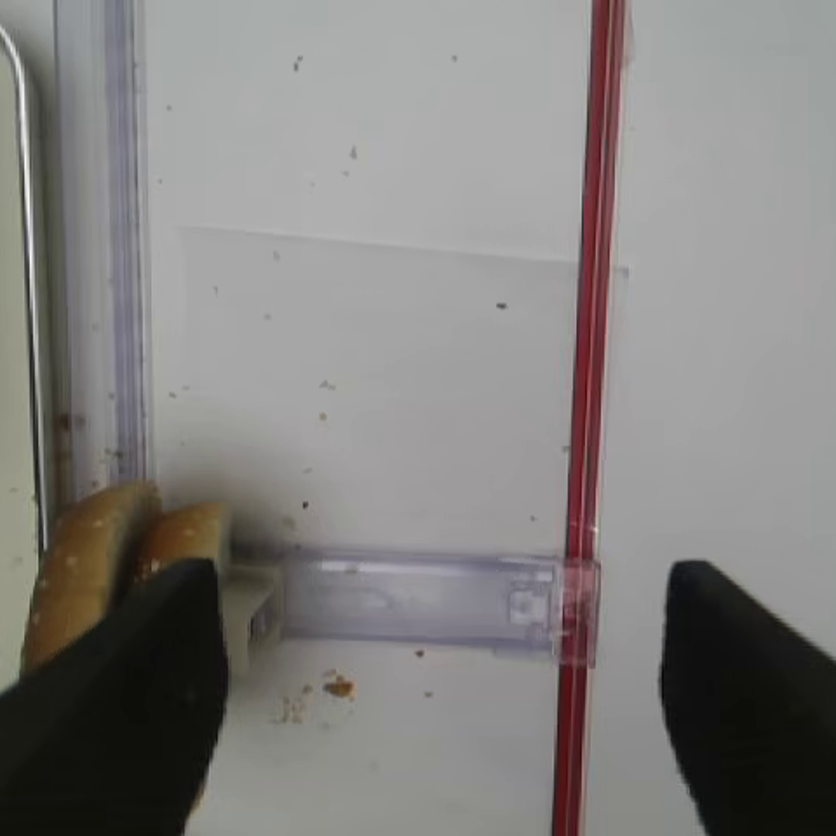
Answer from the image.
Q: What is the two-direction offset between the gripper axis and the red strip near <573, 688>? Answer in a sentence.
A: Shift 1.9 inches to the right and 5.6 inches down.
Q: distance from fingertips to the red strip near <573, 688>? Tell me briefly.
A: Close to 8.5 inches.
